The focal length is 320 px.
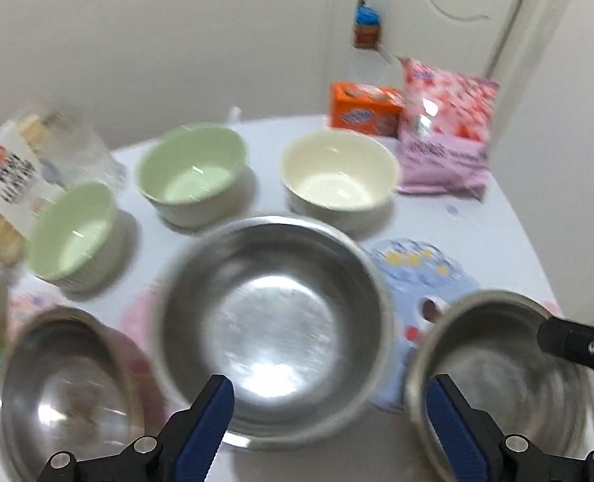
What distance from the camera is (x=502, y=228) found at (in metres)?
0.34

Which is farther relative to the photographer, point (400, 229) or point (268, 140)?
point (268, 140)

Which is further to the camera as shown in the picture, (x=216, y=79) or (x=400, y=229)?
(x=216, y=79)

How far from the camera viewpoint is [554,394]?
0.20 metres

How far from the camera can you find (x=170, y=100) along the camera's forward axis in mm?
929

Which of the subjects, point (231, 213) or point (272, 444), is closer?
point (272, 444)

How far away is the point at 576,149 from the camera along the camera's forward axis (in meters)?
0.78

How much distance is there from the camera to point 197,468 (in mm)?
71

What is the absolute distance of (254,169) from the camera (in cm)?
38.9

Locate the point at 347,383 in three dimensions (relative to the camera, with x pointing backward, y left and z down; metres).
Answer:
(-0.232, -0.038, 0.109)

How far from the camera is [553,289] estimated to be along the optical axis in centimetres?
96.8

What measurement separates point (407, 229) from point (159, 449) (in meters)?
0.32

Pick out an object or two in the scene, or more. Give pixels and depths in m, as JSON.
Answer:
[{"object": "cream bowl", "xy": [337, 170], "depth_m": 0.368}]

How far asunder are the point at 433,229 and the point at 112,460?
34.8cm

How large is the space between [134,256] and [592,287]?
1.27 m

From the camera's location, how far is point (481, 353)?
0.26 m

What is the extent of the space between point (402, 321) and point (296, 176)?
18.6 centimetres

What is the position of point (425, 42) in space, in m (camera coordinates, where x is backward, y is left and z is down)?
(-1.435, -0.642, -1.113)
